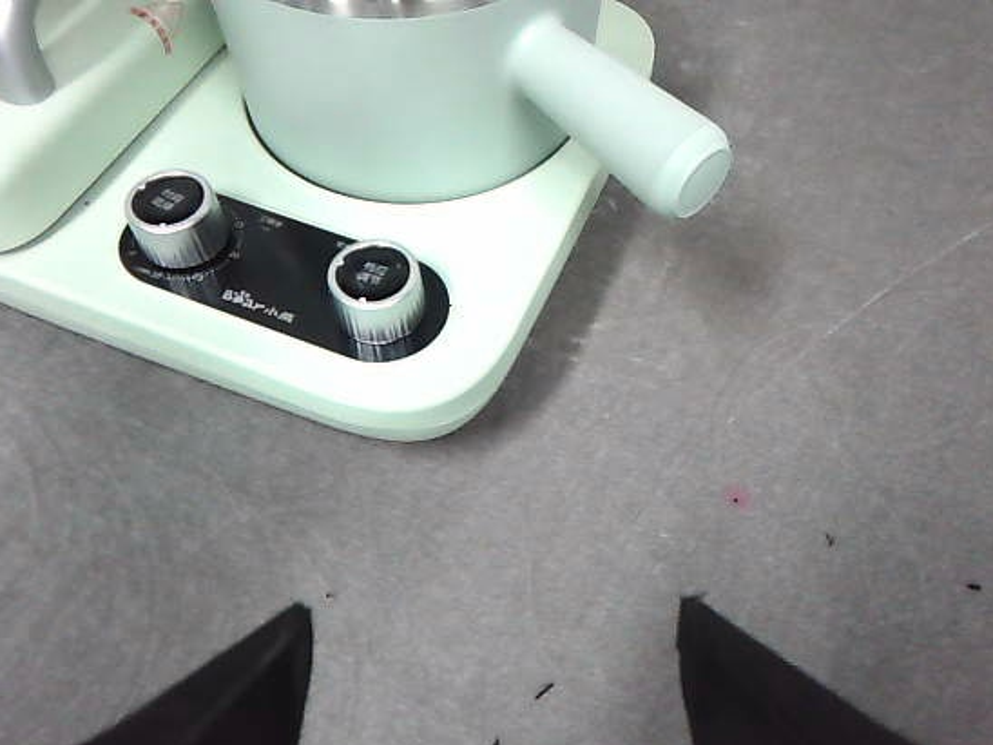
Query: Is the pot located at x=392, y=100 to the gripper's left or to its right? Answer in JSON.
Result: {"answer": "left"}
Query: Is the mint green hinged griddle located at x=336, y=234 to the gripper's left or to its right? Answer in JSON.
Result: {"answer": "left"}
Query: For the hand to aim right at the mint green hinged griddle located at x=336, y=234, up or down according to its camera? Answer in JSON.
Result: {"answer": "up"}
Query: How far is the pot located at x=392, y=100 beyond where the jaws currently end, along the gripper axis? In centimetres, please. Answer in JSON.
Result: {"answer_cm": 20.8}
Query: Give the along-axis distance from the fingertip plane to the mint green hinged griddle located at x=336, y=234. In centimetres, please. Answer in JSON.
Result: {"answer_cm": 22.6}
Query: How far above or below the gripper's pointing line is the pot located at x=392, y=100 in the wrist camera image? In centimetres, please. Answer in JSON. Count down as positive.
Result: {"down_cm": -7.7}
